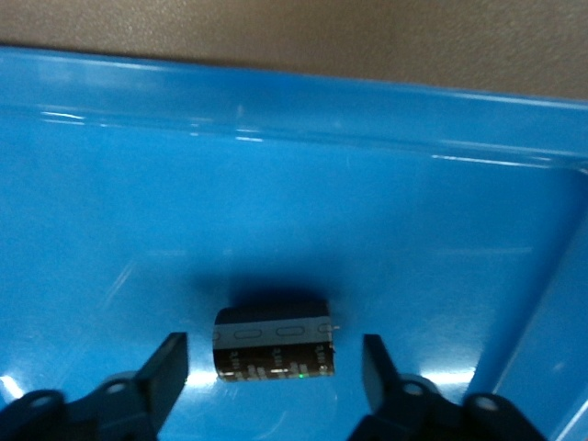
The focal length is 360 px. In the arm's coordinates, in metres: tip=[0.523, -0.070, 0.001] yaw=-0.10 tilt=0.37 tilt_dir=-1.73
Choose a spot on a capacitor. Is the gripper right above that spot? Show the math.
Capacitor: at (275, 345)
Going straight down, the gripper lands at: (275, 347)
Error right in the picture ≈ 0.003 m
Error up in the picture ≈ 0.027 m
Picture right, in the arm's axes = (cos(yaw), sin(yaw)) = (cos(-0.10), sin(-0.10)) = (0.995, -0.100)
Picture up, in the arm's axes = (-sin(yaw), cos(yaw)) = (0.100, 0.995)
Move = error right × picture right + error up × picture up = 0.003 × (0.995, -0.100) + 0.027 × (0.100, 0.995) = (0.006, 0.027) m
New position = tip + move = (0.523, -0.070) + (0.006, 0.027) = (0.529, -0.043) m
Distance to move = √(0.006² + 0.027²) = 0.028 m
Lined up (within 0.02 m)? 0.028 ≥ 0.02, so no
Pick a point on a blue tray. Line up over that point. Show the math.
Blue tray: at (277, 184)
Going straight down, the gripper lands at: (275, 347)
Error right in the picture ≈ 0.005 m
Error up in the picture ≈ 0.083 m
Picture right, in the arm's axes = (cos(yaw), sin(yaw)) = (cos(-0.10), sin(-0.10)) = (0.995, -0.100)
Picture up, in the arm's axes = (-sin(yaw), cos(yaw)) = (0.100, 0.995)
Move = error right × picture right + error up × picture up = 0.005 × (0.995, -0.100) + 0.083 × (0.100, 0.995) = (0.013, 0.082) m
New position = tip + move = (0.523, -0.070) + (0.013, 0.082) = (0.536, 0.012) m
Distance to move = √(0.013² + 0.082²) = 0.083 m
Lined up already (within 0.02 m)? 0.083 ≥ 0.02, so no
